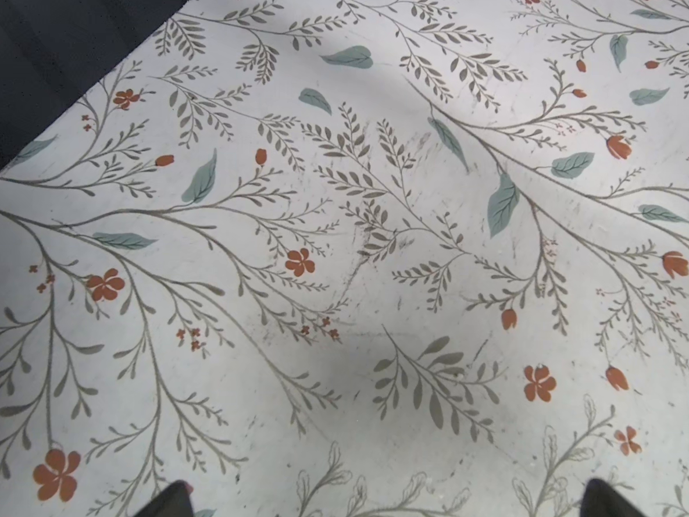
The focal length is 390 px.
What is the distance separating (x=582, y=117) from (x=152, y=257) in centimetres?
25.8

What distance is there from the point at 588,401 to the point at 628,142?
0.154m

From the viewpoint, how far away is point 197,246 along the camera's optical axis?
0.673ft

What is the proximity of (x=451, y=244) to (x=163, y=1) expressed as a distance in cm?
27.0

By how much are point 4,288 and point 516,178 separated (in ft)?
0.859

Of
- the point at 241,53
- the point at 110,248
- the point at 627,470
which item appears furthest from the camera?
the point at 241,53

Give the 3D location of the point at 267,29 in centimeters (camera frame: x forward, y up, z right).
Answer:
(26.4, 13.5, -4.7)

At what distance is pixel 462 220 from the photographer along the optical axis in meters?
0.209

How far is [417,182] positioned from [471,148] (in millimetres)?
41

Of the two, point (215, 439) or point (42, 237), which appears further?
point (42, 237)

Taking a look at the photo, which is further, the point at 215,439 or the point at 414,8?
the point at 414,8

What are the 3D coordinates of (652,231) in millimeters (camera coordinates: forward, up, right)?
(204, 14, 173)

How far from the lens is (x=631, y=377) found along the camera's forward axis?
0.174 metres

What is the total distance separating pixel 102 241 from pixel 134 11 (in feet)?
0.572

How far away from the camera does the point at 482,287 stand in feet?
0.636

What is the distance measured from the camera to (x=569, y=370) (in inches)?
6.95

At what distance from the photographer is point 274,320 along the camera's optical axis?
0.189 metres

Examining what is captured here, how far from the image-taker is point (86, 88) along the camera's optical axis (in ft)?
0.943

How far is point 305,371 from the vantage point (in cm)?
18.0

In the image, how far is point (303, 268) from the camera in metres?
0.199

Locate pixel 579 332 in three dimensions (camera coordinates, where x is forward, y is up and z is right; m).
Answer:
(0.183, -0.035, 0.118)

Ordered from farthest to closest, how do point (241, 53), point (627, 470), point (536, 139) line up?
point (241, 53), point (536, 139), point (627, 470)

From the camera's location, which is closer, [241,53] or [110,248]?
[110,248]
